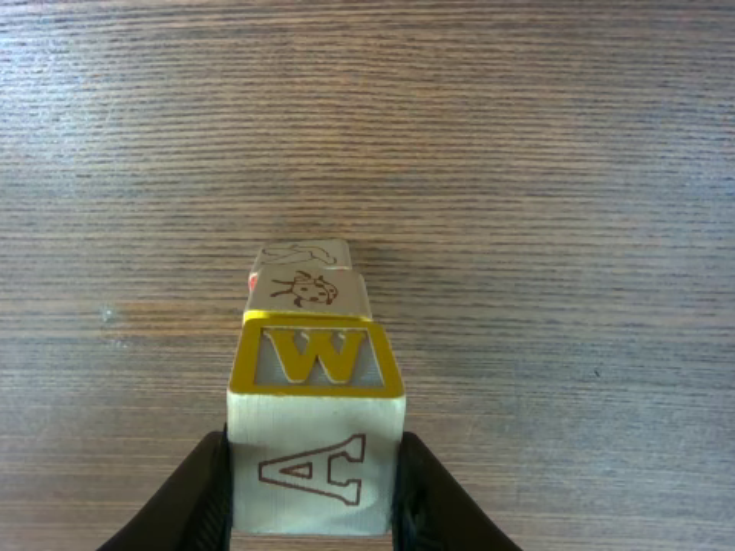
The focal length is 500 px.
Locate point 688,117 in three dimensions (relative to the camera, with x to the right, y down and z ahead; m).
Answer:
(0.100, -0.050, 0.166)

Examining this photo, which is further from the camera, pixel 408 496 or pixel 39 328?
pixel 39 328

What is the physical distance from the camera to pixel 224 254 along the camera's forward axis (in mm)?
167

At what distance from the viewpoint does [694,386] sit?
7.93 inches

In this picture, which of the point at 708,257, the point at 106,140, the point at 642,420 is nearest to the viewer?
the point at 106,140

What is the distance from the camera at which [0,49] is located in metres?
0.139

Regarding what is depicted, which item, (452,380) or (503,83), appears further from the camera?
(452,380)

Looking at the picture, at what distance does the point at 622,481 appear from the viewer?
0.215 m

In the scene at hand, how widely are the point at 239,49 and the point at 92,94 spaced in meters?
0.049

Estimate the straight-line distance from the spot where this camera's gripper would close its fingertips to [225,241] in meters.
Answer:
0.093

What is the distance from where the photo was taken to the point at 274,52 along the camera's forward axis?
148 millimetres

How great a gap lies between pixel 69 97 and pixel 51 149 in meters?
0.018

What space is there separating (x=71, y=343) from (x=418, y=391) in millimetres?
132

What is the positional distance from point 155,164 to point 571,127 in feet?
0.439

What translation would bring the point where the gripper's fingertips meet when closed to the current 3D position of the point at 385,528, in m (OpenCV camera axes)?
(0.014, 0.013, 0.000)

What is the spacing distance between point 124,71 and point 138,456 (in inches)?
5.76

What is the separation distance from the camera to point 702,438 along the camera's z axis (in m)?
0.210

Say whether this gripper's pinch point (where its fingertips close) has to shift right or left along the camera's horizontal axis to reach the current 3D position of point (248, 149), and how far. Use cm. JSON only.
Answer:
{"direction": "left", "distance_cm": 2.8}

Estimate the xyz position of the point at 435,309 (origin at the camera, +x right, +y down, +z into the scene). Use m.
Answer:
(0.024, 0.012, 0.181)

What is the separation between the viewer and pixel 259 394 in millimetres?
85

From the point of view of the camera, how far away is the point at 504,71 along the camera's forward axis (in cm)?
15.6

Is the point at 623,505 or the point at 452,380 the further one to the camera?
the point at 623,505

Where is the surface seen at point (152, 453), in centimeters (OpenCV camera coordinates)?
(-8.7, 7.2, 19.3)

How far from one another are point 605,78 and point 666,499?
173 mm

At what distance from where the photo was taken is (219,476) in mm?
77

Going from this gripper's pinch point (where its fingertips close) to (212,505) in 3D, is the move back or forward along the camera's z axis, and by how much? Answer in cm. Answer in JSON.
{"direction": "back", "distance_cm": 2.2}

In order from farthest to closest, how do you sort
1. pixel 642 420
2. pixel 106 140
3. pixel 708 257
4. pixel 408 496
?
pixel 642 420
pixel 708 257
pixel 106 140
pixel 408 496
